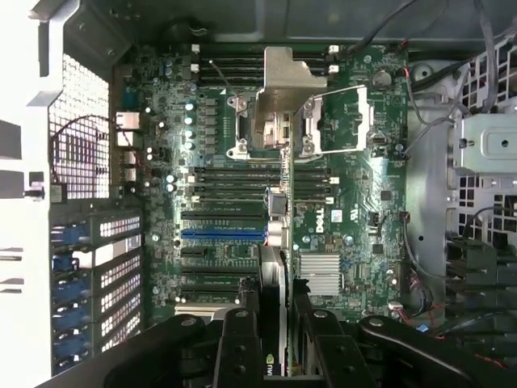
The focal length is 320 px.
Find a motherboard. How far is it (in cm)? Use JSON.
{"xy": [230, 179], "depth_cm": 34.5}
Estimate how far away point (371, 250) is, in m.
0.35
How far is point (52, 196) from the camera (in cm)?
20.5
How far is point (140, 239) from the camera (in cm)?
34.2
